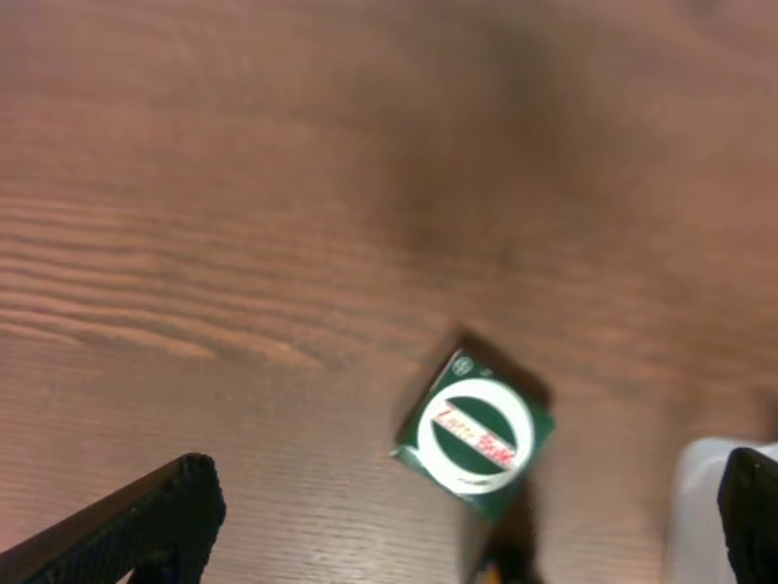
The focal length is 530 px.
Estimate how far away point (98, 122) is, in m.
0.303
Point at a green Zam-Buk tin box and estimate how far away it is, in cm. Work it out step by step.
Position in the image: (480, 424)
Edges: (442, 487), (515, 372)
Size in the image = sqrt((515 - 442)^2 + (487 - 372)^2) = 136 px
True size ≈ 7.2 cm
Depth = focal length * true size / size in the image = 530 * 7.2 / 136 = 28.1 cm
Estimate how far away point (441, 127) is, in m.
0.305
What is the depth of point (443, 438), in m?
0.258
